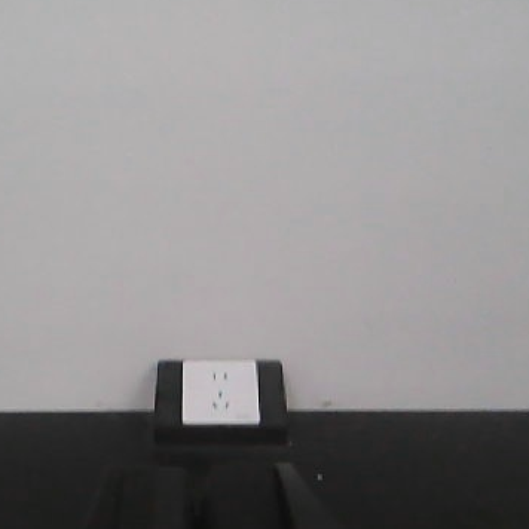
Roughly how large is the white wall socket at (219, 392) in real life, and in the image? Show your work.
Physical span ≈ 8.5 cm
Edges: (182, 392), (257, 392)
Span in the image = 257 - 182 = 75 px
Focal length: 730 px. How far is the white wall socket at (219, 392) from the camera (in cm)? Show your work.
Depth = focal length · physical span / span in the image = 730 · 8.5 / 75 = 82.7 cm
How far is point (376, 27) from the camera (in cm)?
74.5
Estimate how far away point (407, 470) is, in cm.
75.7
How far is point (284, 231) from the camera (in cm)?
81.3
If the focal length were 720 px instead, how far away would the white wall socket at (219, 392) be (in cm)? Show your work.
Depth = focal length · physical span / span in the image = 720 · 8.5 / 75 = 81.6 cm
